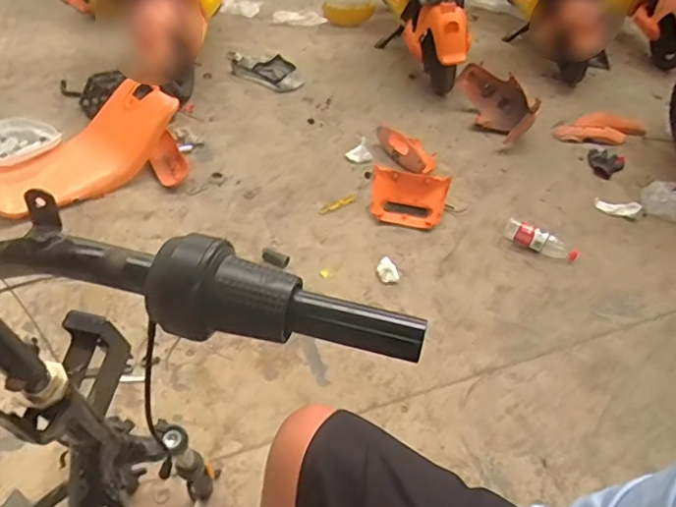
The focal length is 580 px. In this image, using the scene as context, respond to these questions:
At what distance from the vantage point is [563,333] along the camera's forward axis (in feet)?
4.870

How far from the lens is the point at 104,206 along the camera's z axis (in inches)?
68.77

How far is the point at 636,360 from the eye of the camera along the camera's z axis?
4.687 ft

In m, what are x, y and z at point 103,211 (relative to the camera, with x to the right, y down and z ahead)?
(-0.709, -0.126, 1.742)

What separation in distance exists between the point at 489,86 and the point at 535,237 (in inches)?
37.36

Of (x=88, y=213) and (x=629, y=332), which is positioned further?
(x=88, y=213)

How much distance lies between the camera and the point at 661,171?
231.8 cm

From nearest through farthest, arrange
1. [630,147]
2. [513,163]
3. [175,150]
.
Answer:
[175,150]
[513,163]
[630,147]

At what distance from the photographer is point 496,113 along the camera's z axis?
2.427 m

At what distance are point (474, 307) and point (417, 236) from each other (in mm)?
313

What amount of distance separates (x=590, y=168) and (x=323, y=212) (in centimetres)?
110.9

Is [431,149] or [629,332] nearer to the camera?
[629,332]

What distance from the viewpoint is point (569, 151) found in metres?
2.329

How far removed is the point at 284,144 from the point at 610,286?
1196 millimetres

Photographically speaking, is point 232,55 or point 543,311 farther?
point 232,55

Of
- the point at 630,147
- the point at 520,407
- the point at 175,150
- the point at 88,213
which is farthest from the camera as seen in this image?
the point at 630,147

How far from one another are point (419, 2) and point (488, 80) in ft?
1.420

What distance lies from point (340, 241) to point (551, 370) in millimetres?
679

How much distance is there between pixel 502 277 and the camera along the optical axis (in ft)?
5.412

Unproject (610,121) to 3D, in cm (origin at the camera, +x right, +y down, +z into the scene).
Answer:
(121.9, -59.1, 257.6)

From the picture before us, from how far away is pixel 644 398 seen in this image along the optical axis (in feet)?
4.404

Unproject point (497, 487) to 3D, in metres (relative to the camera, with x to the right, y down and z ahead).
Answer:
(0.320, 0.470, 1.156)

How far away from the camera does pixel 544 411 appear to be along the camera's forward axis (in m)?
1.291
